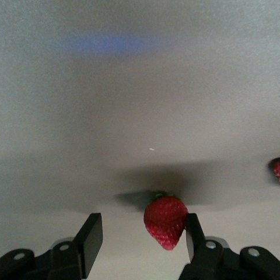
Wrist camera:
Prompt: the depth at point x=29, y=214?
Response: approx. 19.0 centimeters

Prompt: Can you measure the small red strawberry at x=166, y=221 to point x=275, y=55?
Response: approx. 11.4 centimeters

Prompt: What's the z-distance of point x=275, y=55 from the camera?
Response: approx. 10.5 centimeters

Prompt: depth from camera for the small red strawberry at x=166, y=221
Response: approx. 14.5 centimeters

